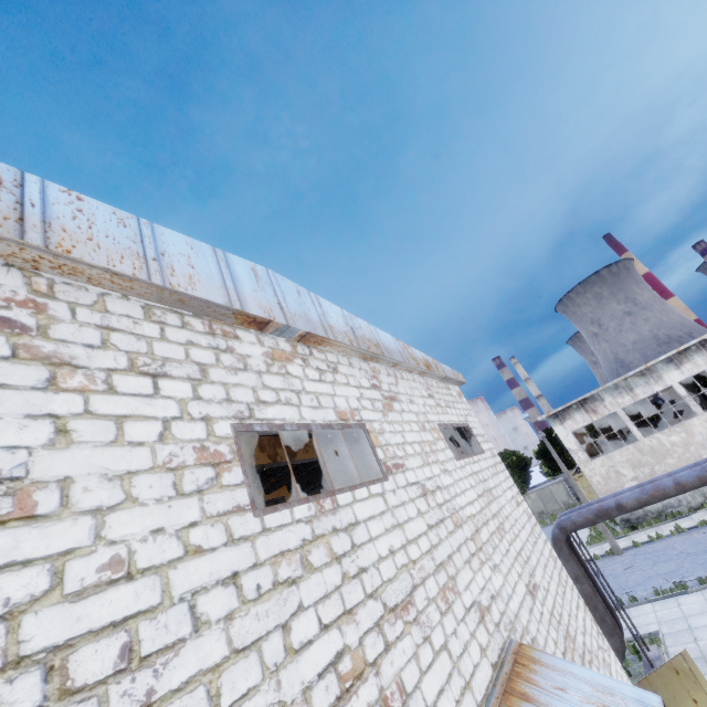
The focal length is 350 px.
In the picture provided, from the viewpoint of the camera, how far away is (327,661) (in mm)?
3285

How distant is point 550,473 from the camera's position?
56.1 meters

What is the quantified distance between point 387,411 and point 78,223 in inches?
224

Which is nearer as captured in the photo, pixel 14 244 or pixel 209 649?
pixel 209 649

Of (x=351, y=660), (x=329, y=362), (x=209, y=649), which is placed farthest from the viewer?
(x=329, y=362)

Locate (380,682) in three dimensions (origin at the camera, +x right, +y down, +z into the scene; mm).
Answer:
(275, 3339, 3592)

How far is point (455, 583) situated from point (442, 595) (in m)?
0.57

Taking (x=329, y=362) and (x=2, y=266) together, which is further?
(x=329, y=362)

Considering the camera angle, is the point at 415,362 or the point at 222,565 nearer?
the point at 222,565

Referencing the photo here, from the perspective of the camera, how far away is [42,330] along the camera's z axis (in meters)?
3.00

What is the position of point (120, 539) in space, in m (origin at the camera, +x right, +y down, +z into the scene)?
(-1.71, 1.37, 2.59)

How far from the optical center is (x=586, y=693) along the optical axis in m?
4.89

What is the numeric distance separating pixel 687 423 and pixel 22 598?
35.8 m

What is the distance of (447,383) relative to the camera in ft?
40.7

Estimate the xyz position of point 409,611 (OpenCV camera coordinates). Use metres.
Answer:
(0.71, 3.28, 4.49)

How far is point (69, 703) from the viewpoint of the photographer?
6.50 feet

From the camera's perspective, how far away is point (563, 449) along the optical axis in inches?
1973

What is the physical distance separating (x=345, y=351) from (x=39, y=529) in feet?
17.6

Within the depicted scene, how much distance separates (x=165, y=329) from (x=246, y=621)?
2999 mm

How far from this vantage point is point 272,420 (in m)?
4.54

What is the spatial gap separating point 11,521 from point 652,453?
35498mm

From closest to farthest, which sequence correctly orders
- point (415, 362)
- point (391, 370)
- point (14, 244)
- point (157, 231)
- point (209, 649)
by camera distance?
point (209, 649)
point (14, 244)
point (157, 231)
point (391, 370)
point (415, 362)

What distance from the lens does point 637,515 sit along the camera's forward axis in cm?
2667
